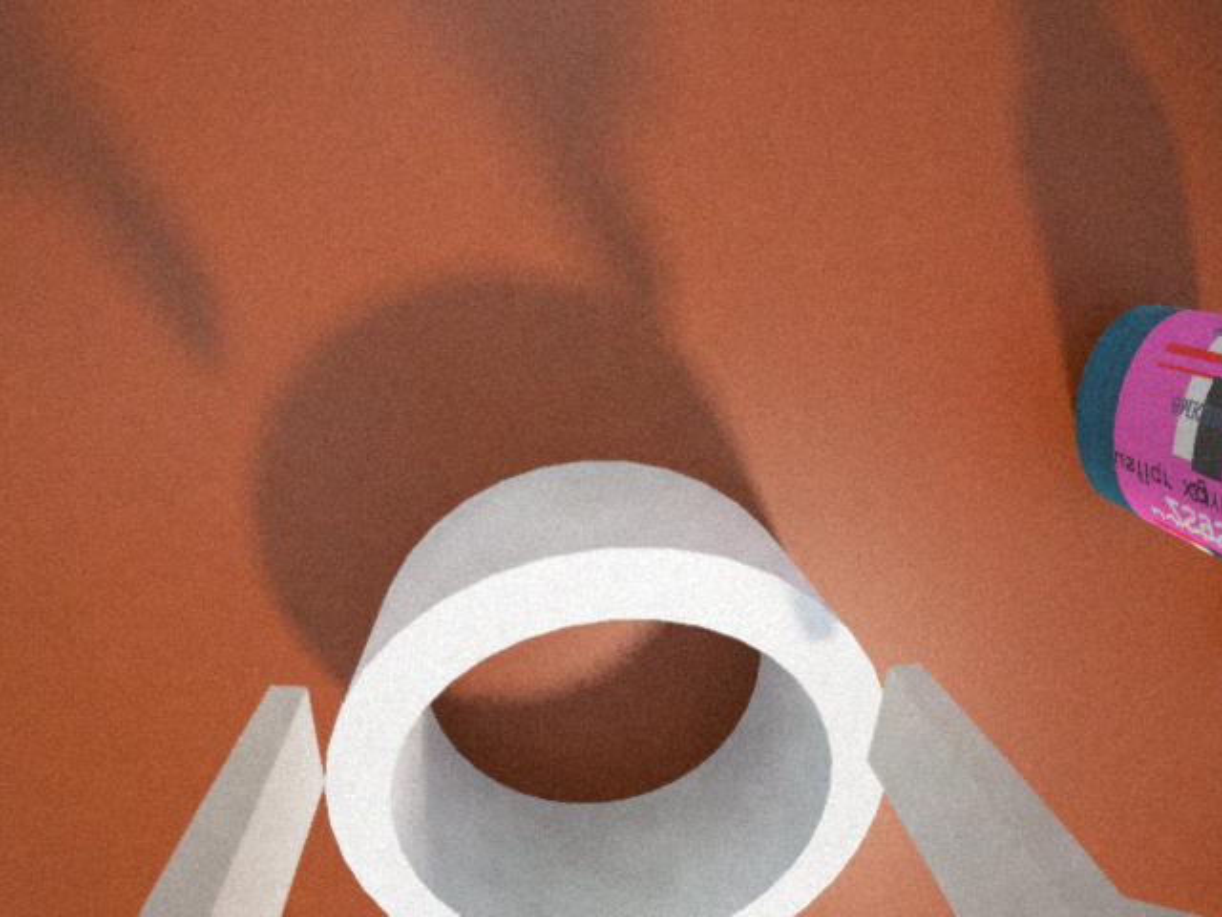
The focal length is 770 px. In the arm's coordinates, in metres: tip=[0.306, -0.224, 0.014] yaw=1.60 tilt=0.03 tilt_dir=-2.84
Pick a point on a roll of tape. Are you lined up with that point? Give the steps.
Roll of tape: pixel (648, 845)
Going straight down, the gripper lands at: (577, 557)
Gap right in the picture ≈ 0.016 m
Gap up in the picture ≈ -0.064 m
Picture right, in the arm's axes = (cos(yaw), sin(yaw)) = (cos(1.60), sin(1.60)) = (-0.029, 1.000)
Picture up, in the arm's axes = (-sin(yaw), cos(yaw)) = (-1.000, -0.029)
Move = gap right × picture right + gap up × picture up = 0.016 × (-0.029, 1.000) + (-0.064) × (-1.000, -0.029) = (0.064, 0.018) m
Goal = tip + move = (0.306, -0.224) + (0.064, 0.018) = (0.370, -0.206) m
Distance to move = √(0.064² + 0.018²) = 0.066 m
Lined up (within 0.02 m)? 0.066 ≥ 0.02, so no
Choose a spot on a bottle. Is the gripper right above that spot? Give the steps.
Bottle: pixel (1217, 438)
Going straight down, the gripper lands at: (577, 557)
Gap right in the picture ≈ 0.120 m
Gap up in the picture ≈ 0.036 m
Picture right, in the arm's axes = (cos(yaw), sin(yaw)) = (cos(1.60), sin(1.60)) = (-0.029, 1.000)
Picture up, in the arm's axes = (-sin(yaw), cos(yaw)) = (-1.000, -0.029)
Move = gap right × picture right + gap up × picture up = 0.120 × (-0.029, 1.000) + 0.036 × (-1.000, -0.029) = (-0.039, 0.119) m
Goal = tip + move = (0.306, -0.224) + (-0.039, 0.119) = (0.267, -0.105) m
Distance to move = √((-0.039)² + 0.119²) = 0.125 m
Lined up (within 0.02 m)? 0.125 ≥ 0.02, so no
